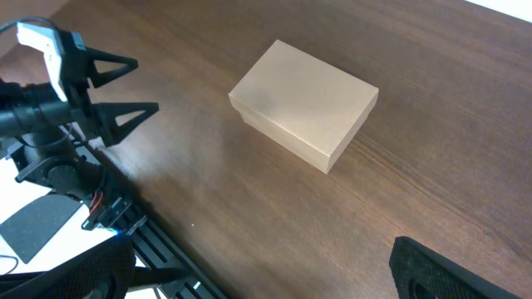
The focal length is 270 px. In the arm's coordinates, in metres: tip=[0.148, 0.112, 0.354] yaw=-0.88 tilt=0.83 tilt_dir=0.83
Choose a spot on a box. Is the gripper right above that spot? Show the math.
Box: at (298, 99)
Spot straight below the gripper: (298, 256)
Offset right in the image ≈ 0.012 m
Offset up in the image ≈ 0.228 m
Image right, in the arm's axes = (cos(yaw), sin(yaw)) = (cos(-0.88), sin(-0.88)) = (0.637, -0.771)
Image up, in the arm's axes = (-sin(yaw), cos(yaw)) = (0.771, 0.637)
Move = offset right × image right + offset up × image up = 0.012 × (0.637, -0.771) + 0.228 × (0.771, 0.637) = (0.183, 0.136) m
Target = tip + move = (0.148, 0.112) + (0.183, 0.136) = (0.331, 0.248) m
Distance to move = √(0.183² + 0.136²) = 0.228 m
Lined up (within 0.02 m)? 0.228 ≥ 0.02, so no
